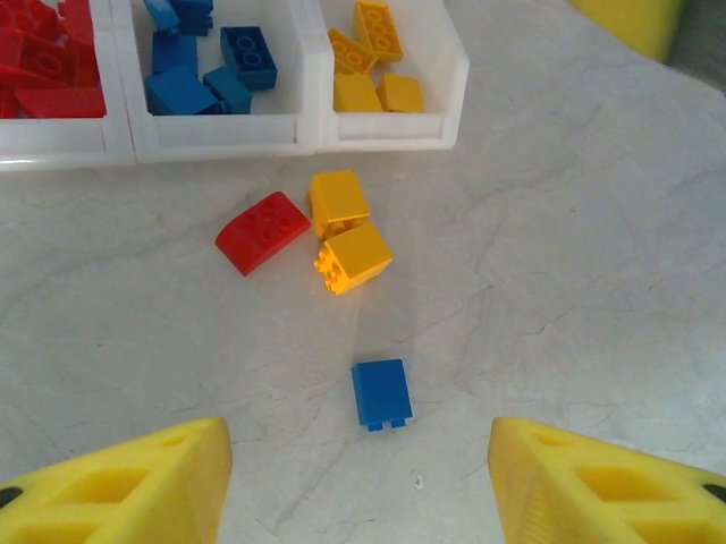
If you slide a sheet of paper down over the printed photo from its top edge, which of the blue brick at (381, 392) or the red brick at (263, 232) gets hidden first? The red brick
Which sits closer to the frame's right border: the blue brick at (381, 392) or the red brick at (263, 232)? The blue brick
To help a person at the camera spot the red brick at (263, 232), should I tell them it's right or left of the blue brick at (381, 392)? Left
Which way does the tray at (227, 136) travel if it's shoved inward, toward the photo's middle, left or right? Right
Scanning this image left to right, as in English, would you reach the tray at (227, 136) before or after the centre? Before
